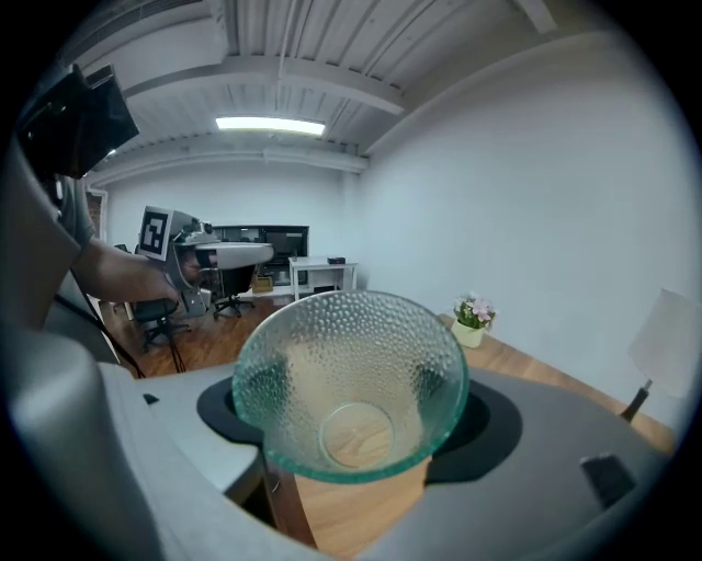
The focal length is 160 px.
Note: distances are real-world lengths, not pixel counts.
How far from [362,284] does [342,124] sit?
270.9 cm

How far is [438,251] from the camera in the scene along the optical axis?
1.430 metres

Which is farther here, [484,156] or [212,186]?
[212,186]

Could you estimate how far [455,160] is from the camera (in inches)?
43.39

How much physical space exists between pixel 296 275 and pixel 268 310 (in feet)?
2.663

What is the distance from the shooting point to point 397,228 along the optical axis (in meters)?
1.963

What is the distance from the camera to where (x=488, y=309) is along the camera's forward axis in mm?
465

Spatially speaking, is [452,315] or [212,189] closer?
[452,315]

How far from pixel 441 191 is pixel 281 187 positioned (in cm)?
270.0

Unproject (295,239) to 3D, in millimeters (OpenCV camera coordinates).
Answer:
(-1175, -787, 3378)

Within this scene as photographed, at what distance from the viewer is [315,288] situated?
3489mm

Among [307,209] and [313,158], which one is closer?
[313,158]

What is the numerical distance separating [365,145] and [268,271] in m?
3.065

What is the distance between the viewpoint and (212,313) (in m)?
2.088

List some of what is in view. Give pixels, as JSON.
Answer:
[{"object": "cup", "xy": [348, 378]}]

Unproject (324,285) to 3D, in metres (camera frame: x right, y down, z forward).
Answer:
(-0.579, 0.195, 3.536)

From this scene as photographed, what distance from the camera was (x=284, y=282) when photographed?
11.577 ft

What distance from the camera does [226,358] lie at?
1.289m
